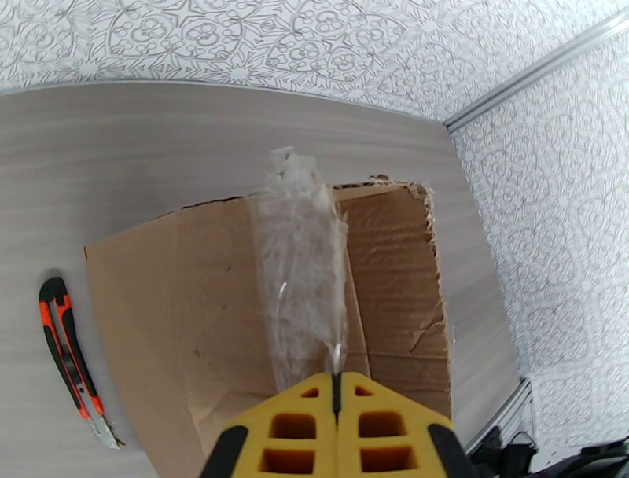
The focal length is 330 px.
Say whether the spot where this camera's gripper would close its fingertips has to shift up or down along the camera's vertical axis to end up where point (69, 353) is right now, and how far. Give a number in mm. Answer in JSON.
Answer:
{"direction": "down", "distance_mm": 75}

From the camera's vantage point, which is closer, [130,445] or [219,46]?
[130,445]

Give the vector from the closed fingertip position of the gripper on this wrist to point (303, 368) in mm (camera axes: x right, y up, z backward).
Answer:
(-11, 1, -14)

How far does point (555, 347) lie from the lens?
0.65 metres

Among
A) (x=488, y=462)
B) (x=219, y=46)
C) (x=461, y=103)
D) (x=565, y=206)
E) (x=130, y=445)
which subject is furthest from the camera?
(x=461, y=103)

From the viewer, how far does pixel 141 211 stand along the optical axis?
32.7 centimetres

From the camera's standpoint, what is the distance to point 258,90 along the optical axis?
0.48m

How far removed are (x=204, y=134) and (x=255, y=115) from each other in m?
0.09

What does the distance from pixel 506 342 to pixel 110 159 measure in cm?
84.8

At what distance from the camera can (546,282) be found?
67.6 centimetres

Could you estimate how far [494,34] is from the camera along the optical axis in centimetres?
49.6

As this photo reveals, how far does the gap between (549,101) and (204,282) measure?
2.735 ft

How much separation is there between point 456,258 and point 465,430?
14.07 inches

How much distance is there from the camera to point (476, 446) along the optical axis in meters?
0.50

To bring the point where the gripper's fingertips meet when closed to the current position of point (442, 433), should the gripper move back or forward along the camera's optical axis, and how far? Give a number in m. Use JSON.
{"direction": "back", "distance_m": 0.035}

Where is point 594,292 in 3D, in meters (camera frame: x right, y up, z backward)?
(0.628, -0.151, -0.572)

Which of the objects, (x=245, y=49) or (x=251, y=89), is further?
(x=251, y=89)

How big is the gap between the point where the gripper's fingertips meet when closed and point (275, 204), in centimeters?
6.2

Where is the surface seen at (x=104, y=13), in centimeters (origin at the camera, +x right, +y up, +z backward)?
(-26.7, 25.4, -24.6)

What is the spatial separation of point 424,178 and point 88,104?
24.19 inches

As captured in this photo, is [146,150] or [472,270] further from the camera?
[472,270]

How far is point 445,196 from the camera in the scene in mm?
686

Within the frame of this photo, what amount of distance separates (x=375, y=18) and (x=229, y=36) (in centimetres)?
21.8

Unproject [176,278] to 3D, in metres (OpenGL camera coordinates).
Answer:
(-0.068, -0.022, -0.135)

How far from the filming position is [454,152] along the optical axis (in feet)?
2.56

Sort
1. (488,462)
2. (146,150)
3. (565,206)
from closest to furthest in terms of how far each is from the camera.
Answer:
(146,150)
(488,462)
(565,206)

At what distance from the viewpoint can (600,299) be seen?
0.56 meters
